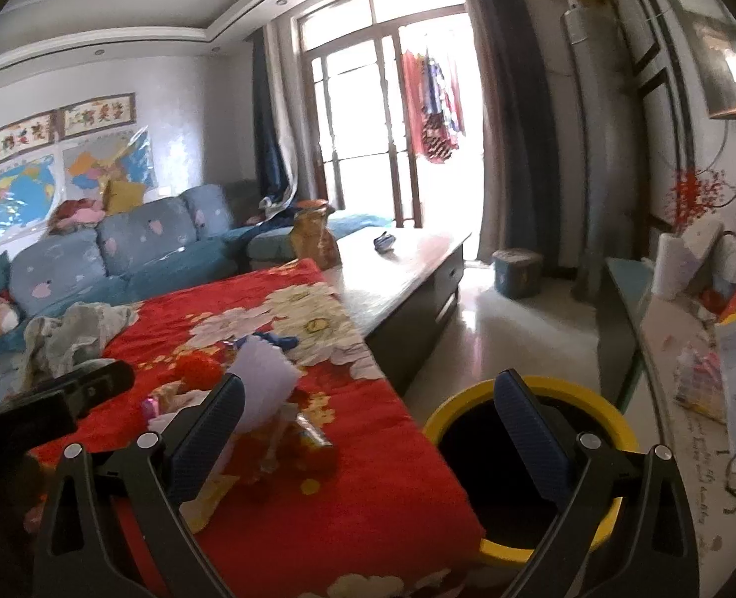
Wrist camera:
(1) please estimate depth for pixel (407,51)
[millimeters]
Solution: approx. 2073mm
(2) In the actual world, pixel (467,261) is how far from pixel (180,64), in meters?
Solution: approx. 3.691m
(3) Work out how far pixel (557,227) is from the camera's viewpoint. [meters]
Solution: approx. 1.743m
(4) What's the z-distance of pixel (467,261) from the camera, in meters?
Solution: approx. 2.239m
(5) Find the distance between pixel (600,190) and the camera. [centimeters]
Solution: approx. 125.6cm
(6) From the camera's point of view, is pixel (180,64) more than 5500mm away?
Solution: no
